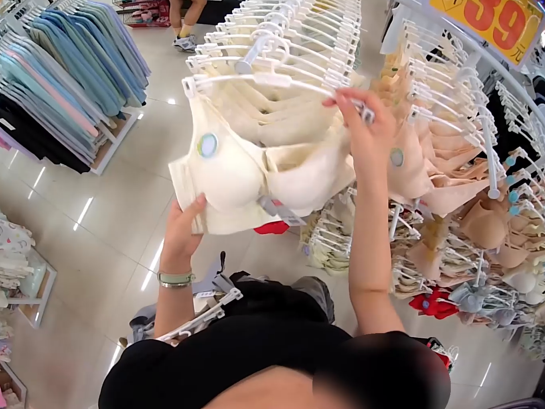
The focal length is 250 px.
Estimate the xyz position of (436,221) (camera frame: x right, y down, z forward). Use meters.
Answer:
(0.593, 0.052, 0.739)

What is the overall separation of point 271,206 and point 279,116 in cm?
17.8

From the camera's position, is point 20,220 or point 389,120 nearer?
point 389,120

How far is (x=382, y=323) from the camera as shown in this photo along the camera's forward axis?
0.317 metres

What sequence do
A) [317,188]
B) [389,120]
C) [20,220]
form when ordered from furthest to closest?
[20,220] > [317,188] > [389,120]

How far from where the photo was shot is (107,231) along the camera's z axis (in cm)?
145.2

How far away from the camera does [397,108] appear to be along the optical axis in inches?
15.70

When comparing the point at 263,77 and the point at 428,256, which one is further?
the point at 428,256

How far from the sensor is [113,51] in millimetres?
932

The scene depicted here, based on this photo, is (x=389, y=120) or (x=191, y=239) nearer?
(x=389, y=120)

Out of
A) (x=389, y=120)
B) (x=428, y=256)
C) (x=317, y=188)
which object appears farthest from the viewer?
(x=428, y=256)

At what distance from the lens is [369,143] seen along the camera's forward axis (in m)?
0.271

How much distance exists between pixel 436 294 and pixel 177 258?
1263 mm

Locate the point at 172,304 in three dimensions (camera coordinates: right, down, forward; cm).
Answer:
(-17.3, 17.9, 38.7)

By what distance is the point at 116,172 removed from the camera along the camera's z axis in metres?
1.531

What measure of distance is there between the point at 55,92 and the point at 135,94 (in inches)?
21.53

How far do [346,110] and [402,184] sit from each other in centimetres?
27.8

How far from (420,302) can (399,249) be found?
373 millimetres

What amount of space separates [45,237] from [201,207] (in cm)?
199.5

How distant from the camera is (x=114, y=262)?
4.483 feet

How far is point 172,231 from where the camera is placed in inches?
13.99

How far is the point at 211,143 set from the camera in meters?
0.339

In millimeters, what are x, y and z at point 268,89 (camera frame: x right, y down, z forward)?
(1, -243, 486)
